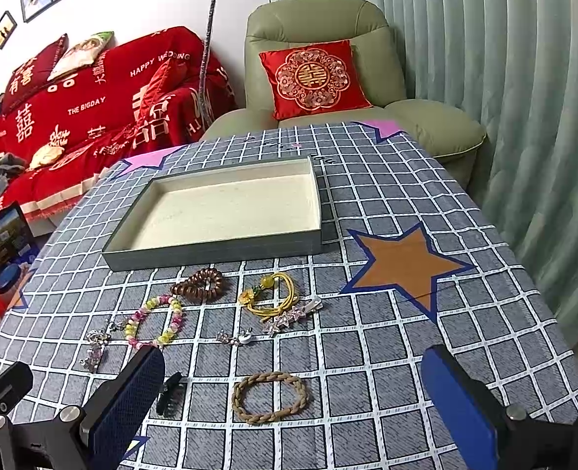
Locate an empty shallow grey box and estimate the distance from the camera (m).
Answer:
[211,253], 0.350 m

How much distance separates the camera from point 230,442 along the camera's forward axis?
19.3 cm

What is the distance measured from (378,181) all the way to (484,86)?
29.78 inches

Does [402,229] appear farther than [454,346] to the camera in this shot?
Yes

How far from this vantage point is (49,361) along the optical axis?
0.843ft

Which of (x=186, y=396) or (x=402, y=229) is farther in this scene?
(x=402, y=229)

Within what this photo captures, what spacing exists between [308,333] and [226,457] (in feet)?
0.44

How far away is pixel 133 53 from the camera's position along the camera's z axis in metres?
1.41

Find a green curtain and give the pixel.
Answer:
[547,97]

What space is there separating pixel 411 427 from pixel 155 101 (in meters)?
1.37

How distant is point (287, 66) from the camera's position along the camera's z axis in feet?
3.85

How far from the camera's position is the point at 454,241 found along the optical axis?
347mm

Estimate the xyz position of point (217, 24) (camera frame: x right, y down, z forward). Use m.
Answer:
(-0.433, -1.306, 1.512)

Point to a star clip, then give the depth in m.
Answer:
(292, 316), 0.282 m

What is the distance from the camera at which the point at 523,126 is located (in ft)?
2.14

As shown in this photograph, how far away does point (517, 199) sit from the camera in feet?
2.42

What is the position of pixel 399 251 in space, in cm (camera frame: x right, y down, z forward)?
(13.0, 1.8, 34.2)

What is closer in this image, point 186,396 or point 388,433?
point 388,433

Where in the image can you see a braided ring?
(270, 397)

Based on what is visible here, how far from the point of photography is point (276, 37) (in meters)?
1.27

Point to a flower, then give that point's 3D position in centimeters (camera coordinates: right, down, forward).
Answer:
[270, 296], at (-1.9, 6.4, 31.2)

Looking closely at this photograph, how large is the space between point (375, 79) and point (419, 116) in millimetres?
416

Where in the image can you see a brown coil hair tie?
(200, 285)
